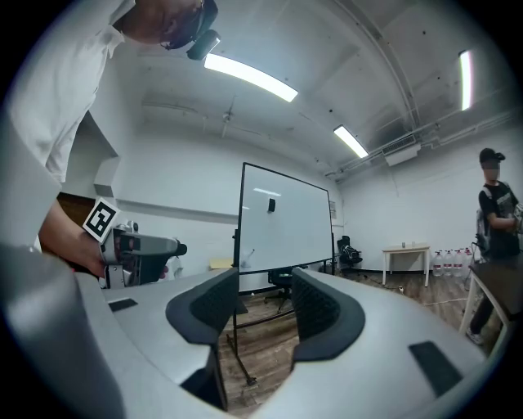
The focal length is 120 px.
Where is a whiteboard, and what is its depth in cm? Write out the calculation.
Pixel: (283, 216)
Endpoints: (284, 174), (284, 268)
Size in pixels = 268 − 174 = 94 px
Actual size ≈ 91.7 cm
Depth = focal length × actual size / size in pixels = 120 × 91.7 / 94 = 117.1 cm
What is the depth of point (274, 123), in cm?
233.6
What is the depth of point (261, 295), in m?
2.152
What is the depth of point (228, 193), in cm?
227.0
